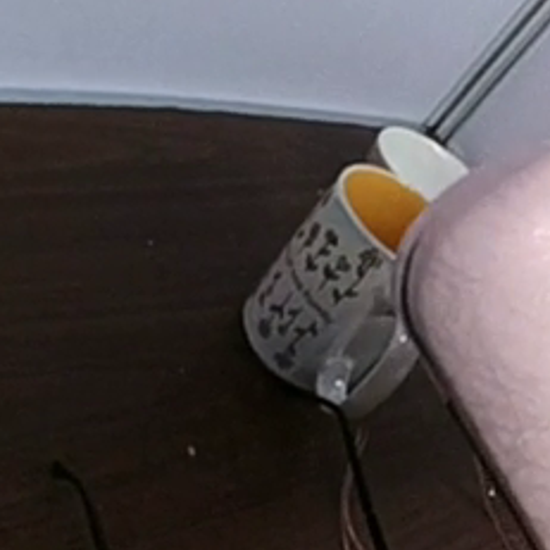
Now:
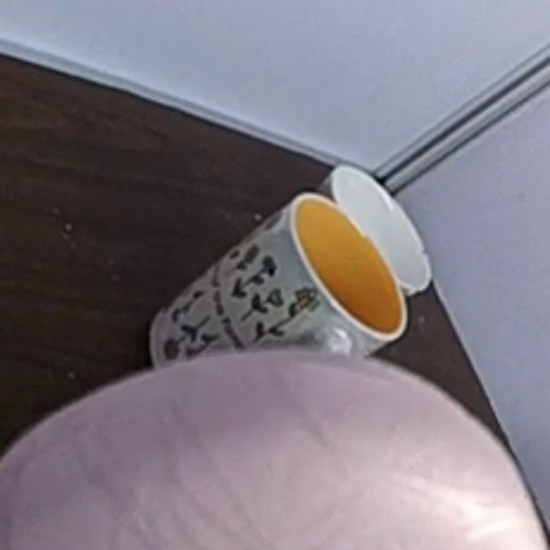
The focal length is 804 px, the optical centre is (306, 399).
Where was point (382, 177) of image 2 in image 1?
[430, 127]
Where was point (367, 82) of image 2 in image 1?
[394, 42]
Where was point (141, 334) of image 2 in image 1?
[236, 321]
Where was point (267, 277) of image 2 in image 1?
[332, 247]
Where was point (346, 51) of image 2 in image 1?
[366, 20]
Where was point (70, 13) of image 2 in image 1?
[104, 51]
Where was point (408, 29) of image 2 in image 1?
out of view
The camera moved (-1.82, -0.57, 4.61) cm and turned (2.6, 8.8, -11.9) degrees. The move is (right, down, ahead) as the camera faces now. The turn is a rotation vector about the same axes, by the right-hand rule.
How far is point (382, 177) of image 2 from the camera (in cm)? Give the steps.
In image 1: (430, 127)
Lens distortion: too large to triangulate
Estimated depth ~ 90.3 cm
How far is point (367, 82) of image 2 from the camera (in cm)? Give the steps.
In image 1: (394, 42)
Lens distortion: too large to triangulate
Estimated depth ~ 72.6 cm
